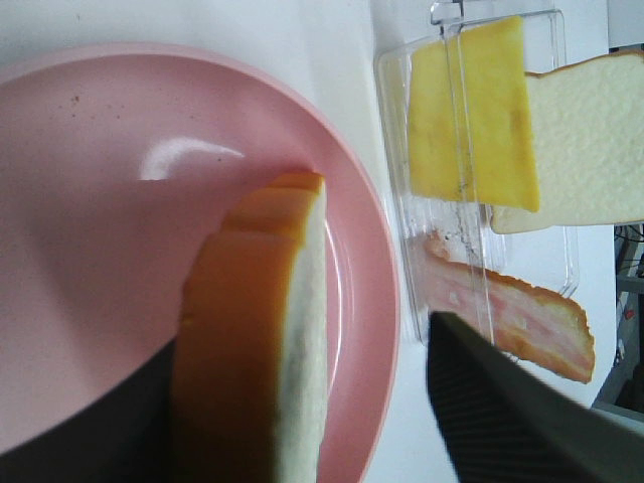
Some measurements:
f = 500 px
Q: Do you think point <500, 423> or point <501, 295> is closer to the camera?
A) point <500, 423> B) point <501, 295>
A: A)
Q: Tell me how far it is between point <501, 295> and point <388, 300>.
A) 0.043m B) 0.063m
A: B)
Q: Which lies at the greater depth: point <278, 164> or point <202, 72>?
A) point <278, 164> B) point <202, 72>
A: A)
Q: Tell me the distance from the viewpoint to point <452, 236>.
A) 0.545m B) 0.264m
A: B)
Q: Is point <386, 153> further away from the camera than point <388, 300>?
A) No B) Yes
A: B)
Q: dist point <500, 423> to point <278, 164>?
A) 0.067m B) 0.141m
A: B)
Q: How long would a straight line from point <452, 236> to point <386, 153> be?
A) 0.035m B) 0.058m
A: B)
